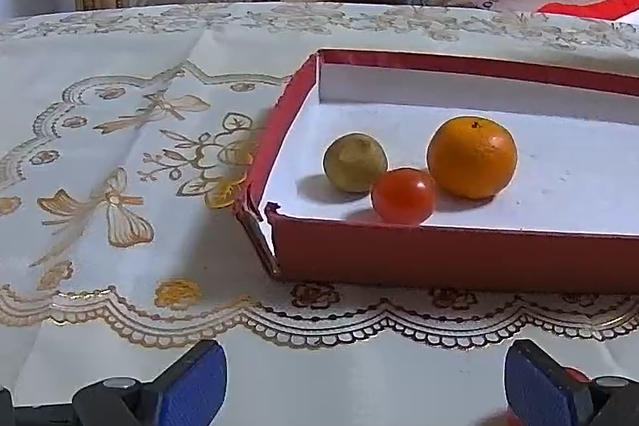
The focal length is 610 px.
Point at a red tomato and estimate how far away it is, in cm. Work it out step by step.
Position in the image: (405, 191)
Opposite edges: (372, 196), (435, 196)
Span in the image = 435 - 372 = 63 px
Physical span ≈ 2.7 cm
Depth = focal length · physical span / span in the image = 610 · 2.7 / 63 = 26.1 cm
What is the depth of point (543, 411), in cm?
11.4
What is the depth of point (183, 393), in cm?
11.1
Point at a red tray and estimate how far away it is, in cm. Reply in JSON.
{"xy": [590, 213], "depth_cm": 28.5}
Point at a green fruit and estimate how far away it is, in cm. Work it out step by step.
Position in the image: (356, 158)
Opposite edges: (334, 185), (374, 139)
Span in the image = √((374 - 334)² + (185 - 139)²) = 61 px
Physical span ≈ 2.8 cm
Depth = focal length · physical span / span in the image = 610 · 2.8 / 61 = 28.0 cm
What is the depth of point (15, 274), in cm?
22.0
